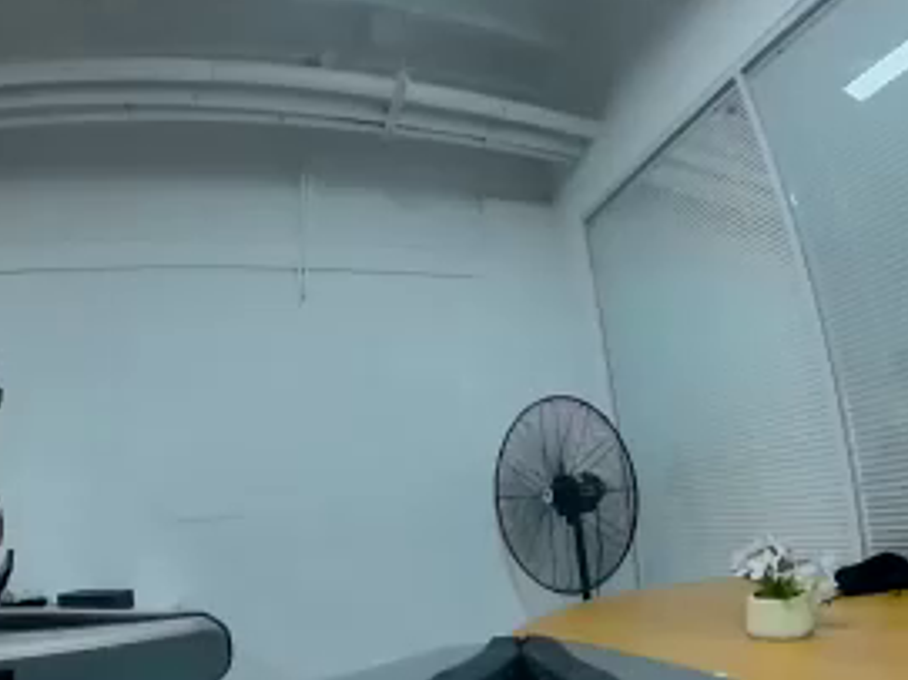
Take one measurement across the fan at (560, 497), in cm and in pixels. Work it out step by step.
Real size ~ 56.0 cm
Opposite edges: (497, 497), (638, 497)
Size in the image = 638 - 497 = 141 px
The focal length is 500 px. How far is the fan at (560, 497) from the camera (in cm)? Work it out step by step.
Depth = focal length * real size / size in the image = 500 * 56.0 / 141 = 198.6 cm
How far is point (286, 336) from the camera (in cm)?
209.0
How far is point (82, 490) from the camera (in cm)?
160.4
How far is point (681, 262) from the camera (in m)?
1.939
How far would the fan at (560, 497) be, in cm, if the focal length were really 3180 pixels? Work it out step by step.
Depth = focal length * real size / size in the image = 3180 * 56.0 / 141 = 1263.0 cm
